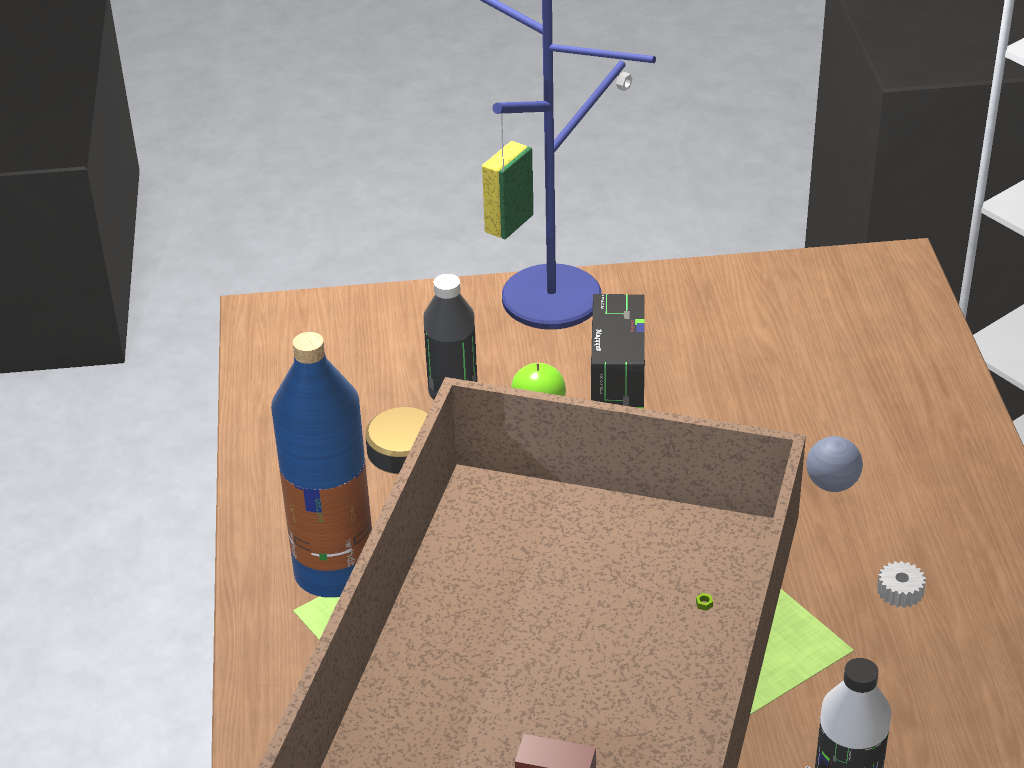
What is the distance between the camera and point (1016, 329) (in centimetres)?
296.5

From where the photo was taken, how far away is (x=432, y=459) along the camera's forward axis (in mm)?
2130

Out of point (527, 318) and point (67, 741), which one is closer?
point (527, 318)

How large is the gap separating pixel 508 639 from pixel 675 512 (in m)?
0.26

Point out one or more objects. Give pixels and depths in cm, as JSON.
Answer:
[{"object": "gear", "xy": [901, 584], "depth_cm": 204.9}]

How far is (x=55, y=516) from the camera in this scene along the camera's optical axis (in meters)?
3.45

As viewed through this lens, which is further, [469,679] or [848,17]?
[848,17]

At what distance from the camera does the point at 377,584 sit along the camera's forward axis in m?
2.00

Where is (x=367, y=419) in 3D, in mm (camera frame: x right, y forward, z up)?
(-169, 2306, -42)

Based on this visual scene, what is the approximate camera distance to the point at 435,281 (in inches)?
88.35

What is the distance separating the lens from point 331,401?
1934 mm

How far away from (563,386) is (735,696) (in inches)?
22.50

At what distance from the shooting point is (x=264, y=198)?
13.772 ft

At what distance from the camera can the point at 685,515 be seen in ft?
7.10

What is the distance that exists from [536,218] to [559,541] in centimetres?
204.5

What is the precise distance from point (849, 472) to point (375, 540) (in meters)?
0.54

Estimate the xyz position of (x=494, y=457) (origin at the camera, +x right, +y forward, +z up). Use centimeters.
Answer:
(-2.0, 221.4, -8.3)

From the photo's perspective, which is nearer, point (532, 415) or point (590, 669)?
point (590, 669)
